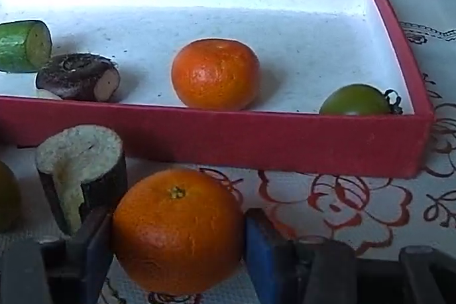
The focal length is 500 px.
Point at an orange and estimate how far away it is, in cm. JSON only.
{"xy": [178, 223], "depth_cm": 12.8}
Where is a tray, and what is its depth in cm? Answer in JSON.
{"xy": [322, 28], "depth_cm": 32.7}
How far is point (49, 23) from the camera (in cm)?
36.5
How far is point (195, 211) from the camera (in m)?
0.130
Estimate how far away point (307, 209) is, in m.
0.193
